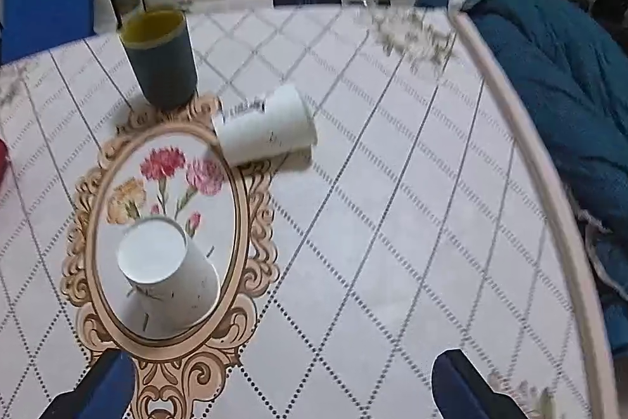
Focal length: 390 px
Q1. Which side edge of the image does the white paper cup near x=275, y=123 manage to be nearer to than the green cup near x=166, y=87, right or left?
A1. right

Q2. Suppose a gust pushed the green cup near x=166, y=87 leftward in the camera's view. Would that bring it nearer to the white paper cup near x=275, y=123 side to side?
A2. no

